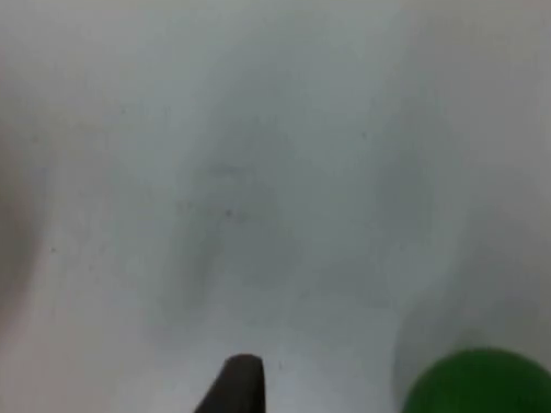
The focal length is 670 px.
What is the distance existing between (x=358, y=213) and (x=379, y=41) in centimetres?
5.1

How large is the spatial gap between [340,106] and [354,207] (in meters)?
0.030

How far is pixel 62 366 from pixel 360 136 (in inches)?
4.20

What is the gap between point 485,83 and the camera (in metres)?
0.192

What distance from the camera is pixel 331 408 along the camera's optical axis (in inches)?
7.20

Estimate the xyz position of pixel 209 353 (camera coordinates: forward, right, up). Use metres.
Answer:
(0.187, -0.018, -0.041)

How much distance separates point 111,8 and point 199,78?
0.112 ft

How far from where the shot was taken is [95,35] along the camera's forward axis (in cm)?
20.2

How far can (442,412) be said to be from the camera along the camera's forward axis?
0.150m

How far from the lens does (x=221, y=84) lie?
0.197m

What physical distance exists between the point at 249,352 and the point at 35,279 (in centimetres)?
6.4

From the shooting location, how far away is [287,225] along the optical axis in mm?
191

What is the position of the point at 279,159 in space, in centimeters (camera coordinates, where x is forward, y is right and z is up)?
(19.3, 0.1, 1.4)

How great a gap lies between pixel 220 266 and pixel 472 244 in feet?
0.234

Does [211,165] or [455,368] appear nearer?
[455,368]

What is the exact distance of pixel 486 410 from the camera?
0.145m

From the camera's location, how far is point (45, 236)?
0.195 meters

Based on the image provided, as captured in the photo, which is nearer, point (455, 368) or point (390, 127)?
point (455, 368)

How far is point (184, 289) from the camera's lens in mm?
190

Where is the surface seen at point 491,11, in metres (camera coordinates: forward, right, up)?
(0.195, 0.063, 0.057)

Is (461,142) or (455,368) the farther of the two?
(461,142)
